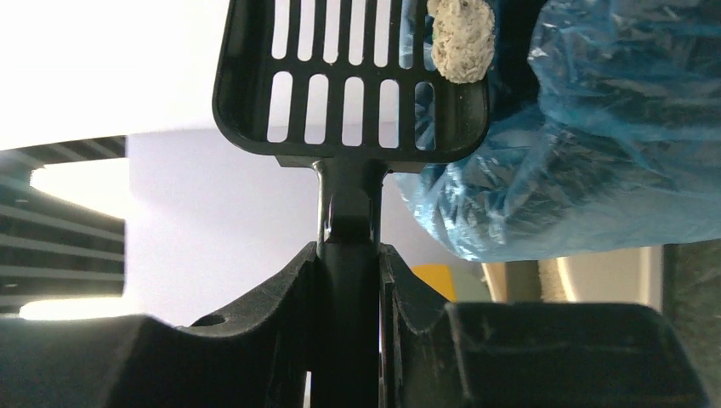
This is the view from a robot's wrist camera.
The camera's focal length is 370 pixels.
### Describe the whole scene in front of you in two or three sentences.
A black slotted scoop is held out in front of the camera, with a pale, rough-textured lump resting on its slots. Behind it is a crumpled, translucent blue plastic bag, with a pale wall or surface on the other side. Dark gripper parts show along the bottom edge of the view.

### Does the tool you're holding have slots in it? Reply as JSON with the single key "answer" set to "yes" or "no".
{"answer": "yes"}

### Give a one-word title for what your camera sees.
Scooping

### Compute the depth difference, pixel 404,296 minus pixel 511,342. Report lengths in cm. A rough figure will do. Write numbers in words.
five centimetres

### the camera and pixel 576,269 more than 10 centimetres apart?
yes

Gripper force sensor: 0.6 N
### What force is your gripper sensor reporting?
0.6 N

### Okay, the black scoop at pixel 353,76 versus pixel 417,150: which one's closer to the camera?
pixel 417,150

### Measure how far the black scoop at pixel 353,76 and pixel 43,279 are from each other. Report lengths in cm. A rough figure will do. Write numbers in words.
two hundred eighty-five centimetres

